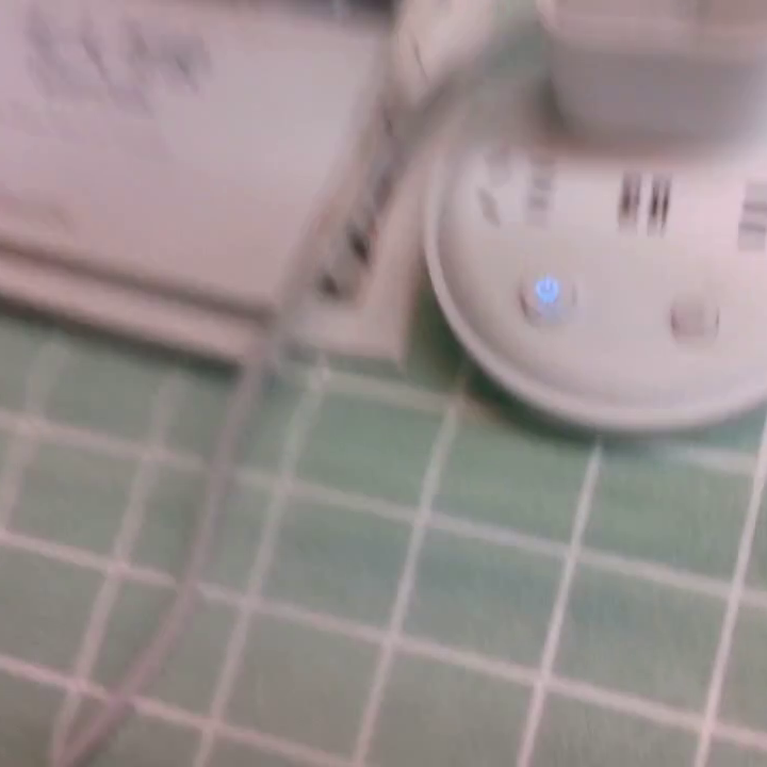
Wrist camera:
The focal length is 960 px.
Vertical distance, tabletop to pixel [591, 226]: 3.0 centimetres
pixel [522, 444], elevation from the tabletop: 0.0 centimetres
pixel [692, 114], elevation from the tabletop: 4.6 centimetres
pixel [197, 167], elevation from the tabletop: 3.6 centimetres
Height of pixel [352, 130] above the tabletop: 3.4 centimetres
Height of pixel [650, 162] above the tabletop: 3.0 centimetres
